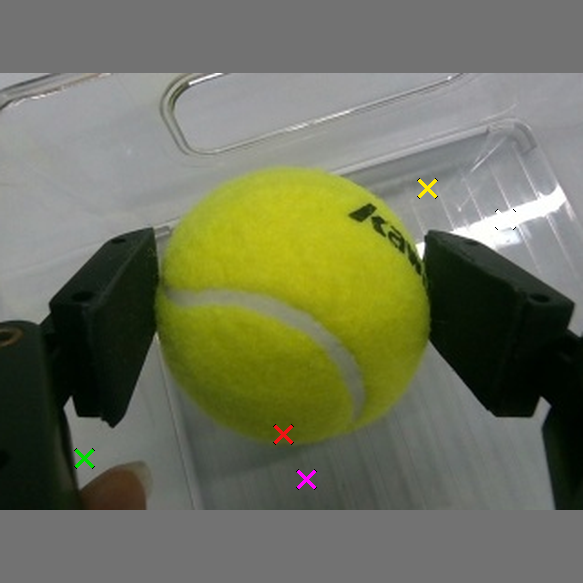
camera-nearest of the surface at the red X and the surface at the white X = The surface at the red X
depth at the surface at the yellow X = 0.15 m
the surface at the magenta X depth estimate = 0.13 m
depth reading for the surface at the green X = 0.13 m
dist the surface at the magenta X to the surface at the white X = 0.11 m
